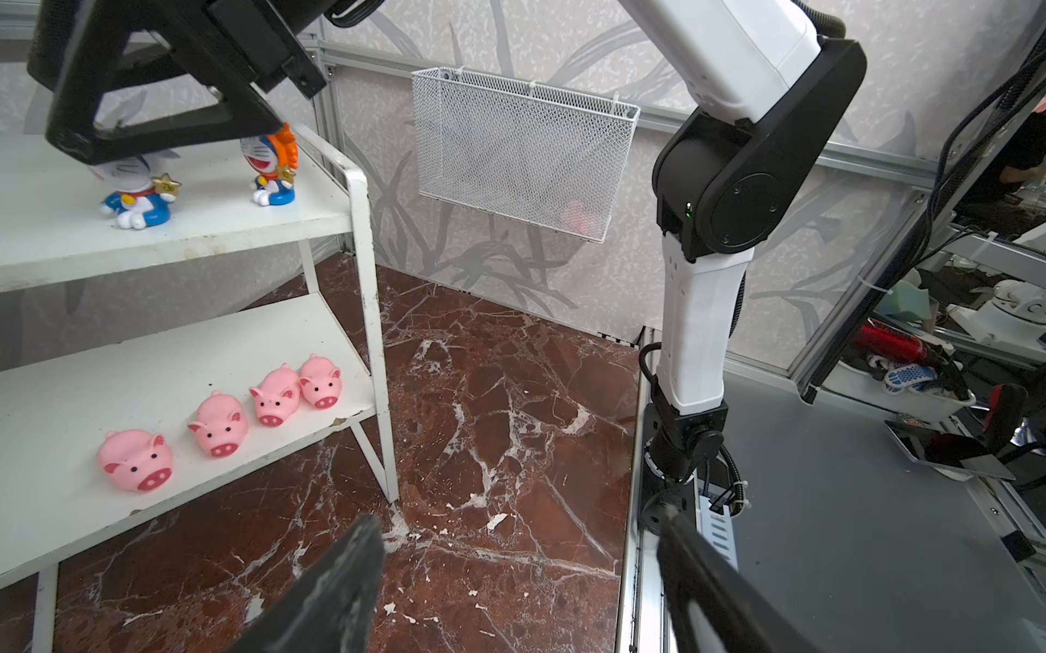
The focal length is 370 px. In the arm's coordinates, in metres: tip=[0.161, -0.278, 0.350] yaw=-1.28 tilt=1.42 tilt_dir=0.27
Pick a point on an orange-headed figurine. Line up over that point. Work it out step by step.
Orange-headed figurine: at (270, 153)
Spot straight below the gripper: below the image
Gap right in the image ≈ -0.148 m
Gap up in the image ≈ 0.184 m
Image right, in the arm's axes = (cos(yaw), sin(yaw)) = (cos(-1.28), sin(-1.28)) = (0.287, -0.958)
Image up, in the arm's axes = (-sin(yaw), cos(yaw)) = (0.958, 0.287)
Move = gap right * image right + gap up * image up = -0.148 * (0.287, -0.958) + 0.184 * (0.958, 0.287) = (0.134, 0.195) m
Target = tip + move = (0.161, -0.278) + (0.134, 0.195) = (0.295, -0.083) m
Length of the move = sqrt(0.134^2 + 0.195^2) = 0.237 m
Already lined up (within 0.02 m)? 0.237 >= 0.02, so no
